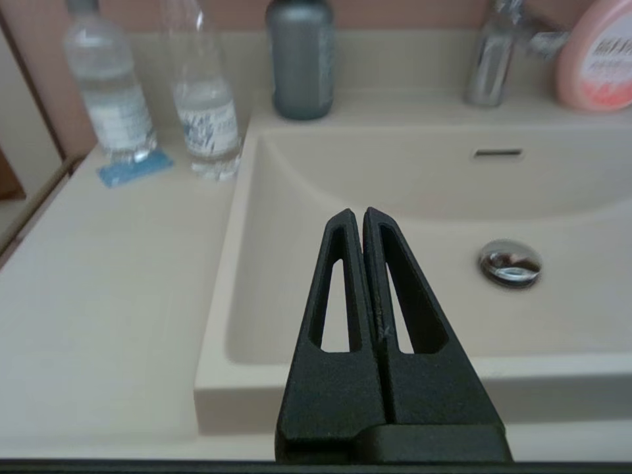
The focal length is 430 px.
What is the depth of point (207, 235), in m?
0.429
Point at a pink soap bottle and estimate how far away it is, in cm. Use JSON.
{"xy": [614, 48], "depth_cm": 47.3}
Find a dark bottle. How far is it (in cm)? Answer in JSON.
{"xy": [298, 30], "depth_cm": 44.3}
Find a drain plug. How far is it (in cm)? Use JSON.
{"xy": [509, 261], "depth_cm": 47.9}
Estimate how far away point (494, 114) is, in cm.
52.0
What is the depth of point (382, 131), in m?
0.497
